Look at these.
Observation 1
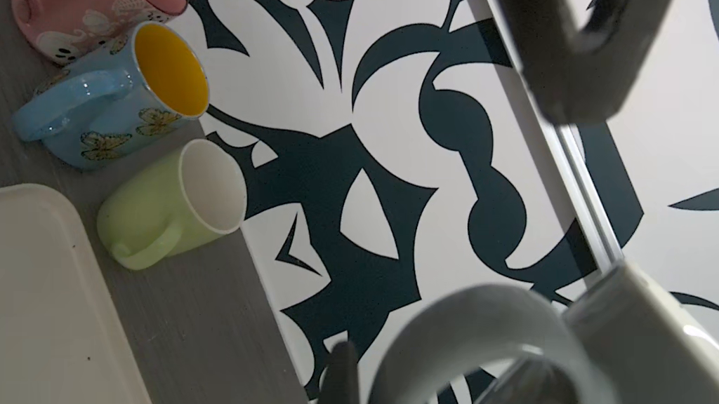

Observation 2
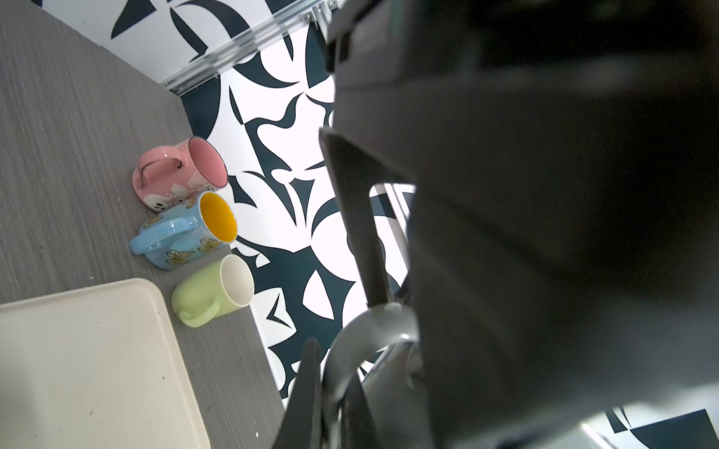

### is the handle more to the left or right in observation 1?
Left

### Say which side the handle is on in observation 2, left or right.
Left

